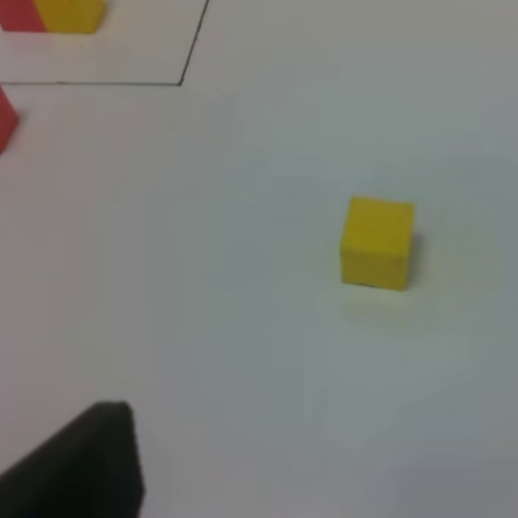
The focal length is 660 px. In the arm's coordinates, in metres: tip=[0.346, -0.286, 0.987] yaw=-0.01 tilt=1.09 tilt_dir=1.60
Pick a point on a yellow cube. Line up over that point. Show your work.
Yellow cube: pixel (376, 244)
Going straight down, the gripper lands: below the picture
Gap right in the picture ~ 0.012 m
Gap up in the picture ~ 0.198 m
Picture right, in the arm's axes = (cos(yaw), sin(yaw)) = (cos(-0.01), sin(-0.01)) = (1.000, -0.010)
Picture up, in the arm's axes = (-sin(yaw), cos(yaw)) = (0.010, 1.000)
Move = gap right * picture right + gap up * picture up = 0.012 * (1.000, -0.010) + 0.198 * (0.010, 1.000) = (0.014, 0.198) m
New position = tip + move = (0.346, -0.286) + (0.014, 0.198) = (0.360, -0.088) m
Distance to move = sqrt(0.014**2 + 0.198**2) = 0.198 m
Lined up before moving (within 0.02 m)? 0.198 >= 0.02, so no
